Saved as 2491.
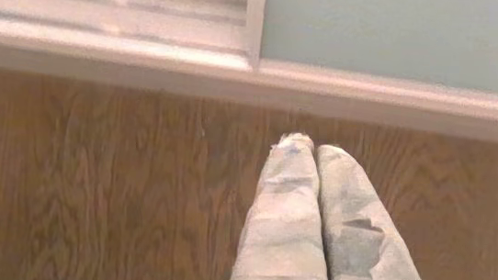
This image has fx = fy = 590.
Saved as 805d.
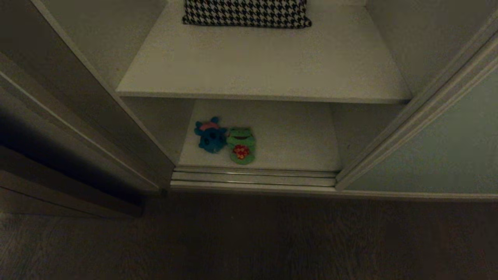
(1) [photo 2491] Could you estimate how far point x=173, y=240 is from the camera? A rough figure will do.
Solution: Its depth is about 705 mm.
